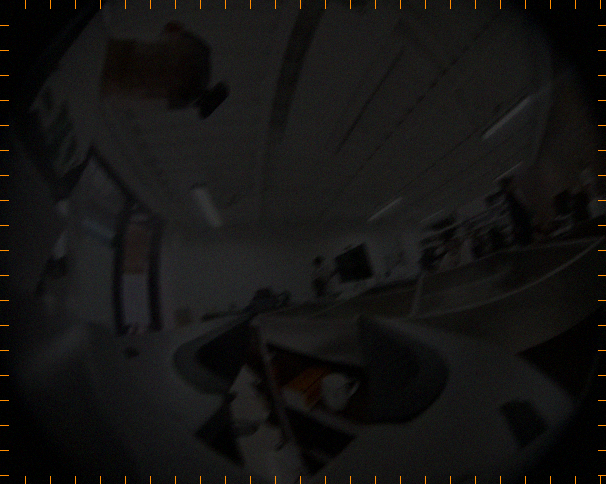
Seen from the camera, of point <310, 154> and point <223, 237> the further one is point <223, 237>.
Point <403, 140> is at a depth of 158 centimeters.
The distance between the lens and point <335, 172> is 245 centimeters.
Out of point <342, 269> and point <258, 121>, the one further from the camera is point <342, 269>.
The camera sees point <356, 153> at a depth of 205 centimeters.
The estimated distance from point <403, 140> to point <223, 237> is 402 centimeters.
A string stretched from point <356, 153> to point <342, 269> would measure 249 centimeters.
